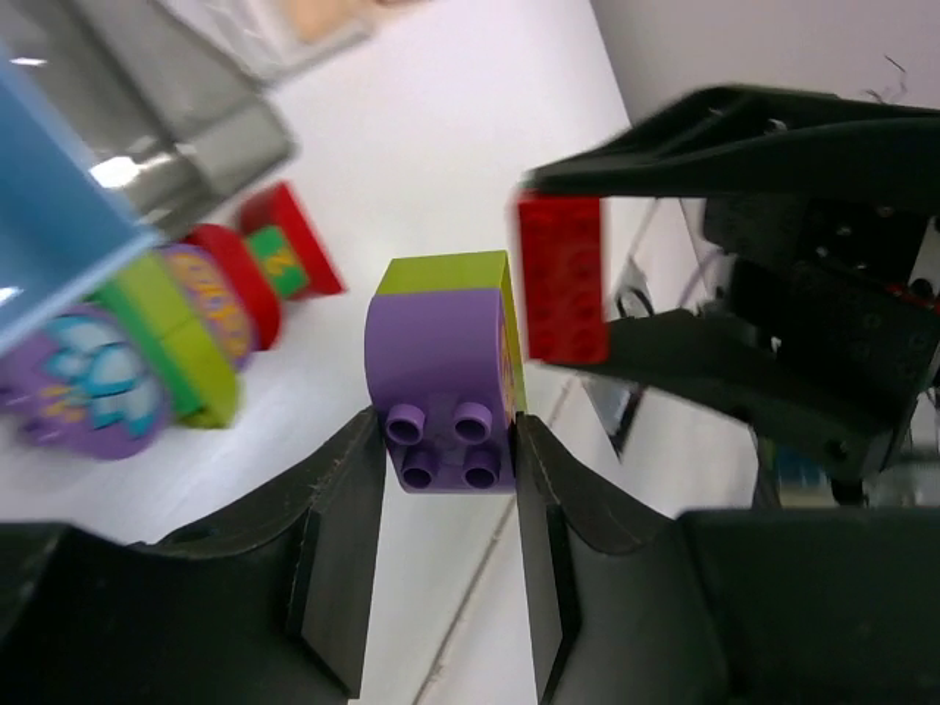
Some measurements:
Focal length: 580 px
Operator: Would you need to add to the blue bin located at (69, 231)'s x-coordinate to reach the centre's x?
Robot: Yes.
Operator: Stitching this image onto the right end of a panorama, would the blue bin located at (69, 231) sit nearer the stitch line than the far edge?
Robot: Yes.
